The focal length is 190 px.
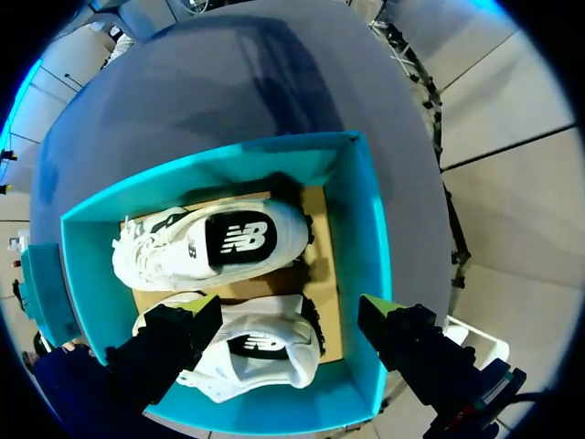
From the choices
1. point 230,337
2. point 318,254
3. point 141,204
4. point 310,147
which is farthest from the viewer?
point 318,254

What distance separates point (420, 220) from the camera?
0.271 metres

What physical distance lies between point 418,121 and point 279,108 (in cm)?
26.5

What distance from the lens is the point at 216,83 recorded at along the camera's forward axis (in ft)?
0.865

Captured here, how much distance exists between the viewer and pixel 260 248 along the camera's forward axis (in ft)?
0.685

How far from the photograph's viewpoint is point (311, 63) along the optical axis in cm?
27.0

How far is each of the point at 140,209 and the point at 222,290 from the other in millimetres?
165

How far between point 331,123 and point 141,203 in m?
0.289

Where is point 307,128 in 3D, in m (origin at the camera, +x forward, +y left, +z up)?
(0.266, -0.025, 0.144)

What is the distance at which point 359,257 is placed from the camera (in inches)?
6.43

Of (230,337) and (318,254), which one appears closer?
(230,337)

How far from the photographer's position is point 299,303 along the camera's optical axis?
0.233 meters

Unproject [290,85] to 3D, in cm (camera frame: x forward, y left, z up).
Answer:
(26.7, 0.1, 23.5)

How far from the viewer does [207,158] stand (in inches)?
4.80

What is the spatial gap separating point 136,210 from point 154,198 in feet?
0.215

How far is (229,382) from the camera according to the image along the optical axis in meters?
0.147

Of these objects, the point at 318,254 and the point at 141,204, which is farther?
the point at 318,254

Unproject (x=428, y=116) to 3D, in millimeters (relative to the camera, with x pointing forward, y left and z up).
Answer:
(1093, -1118, 875)

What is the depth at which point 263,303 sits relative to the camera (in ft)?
0.769

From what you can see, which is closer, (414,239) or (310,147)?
(310,147)

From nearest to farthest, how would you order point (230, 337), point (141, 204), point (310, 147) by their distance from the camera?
point (310, 147) < point (230, 337) < point (141, 204)

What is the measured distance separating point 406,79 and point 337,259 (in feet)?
5.945

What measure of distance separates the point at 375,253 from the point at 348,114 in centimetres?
24.5
